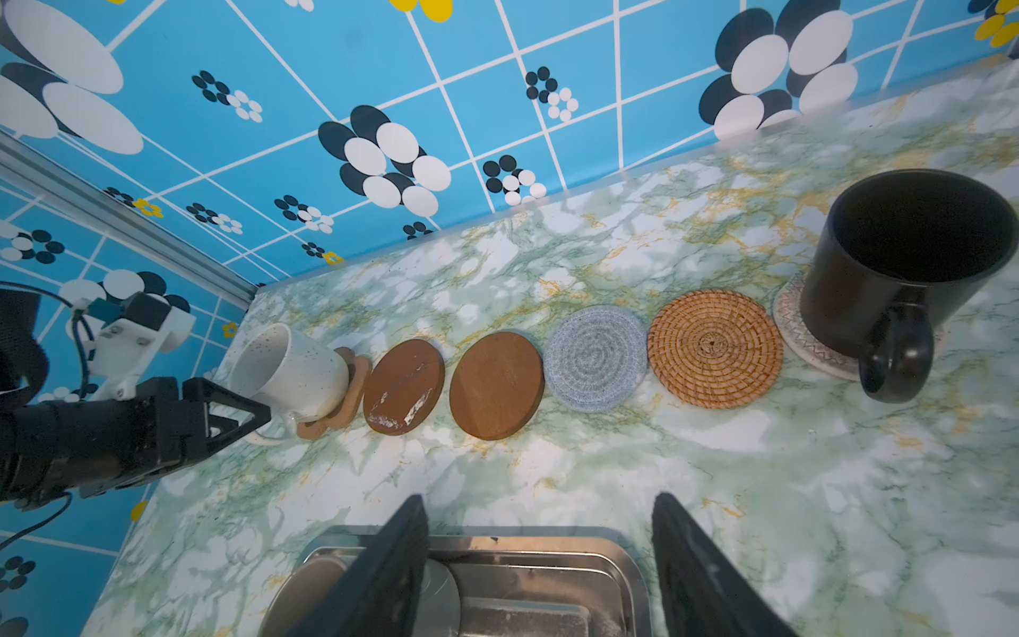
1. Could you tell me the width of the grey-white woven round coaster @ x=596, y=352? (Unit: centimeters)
around 9.7cm
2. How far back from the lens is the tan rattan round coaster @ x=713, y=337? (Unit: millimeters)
around 316mm
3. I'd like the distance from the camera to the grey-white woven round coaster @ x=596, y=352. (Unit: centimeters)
around 35.0cm
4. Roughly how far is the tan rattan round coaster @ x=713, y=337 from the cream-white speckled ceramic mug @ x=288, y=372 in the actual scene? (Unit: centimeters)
around 43.3cm
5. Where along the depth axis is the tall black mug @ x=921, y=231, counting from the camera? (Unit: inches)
around 9.3in
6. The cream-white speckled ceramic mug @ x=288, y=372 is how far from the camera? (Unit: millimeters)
around 384mm
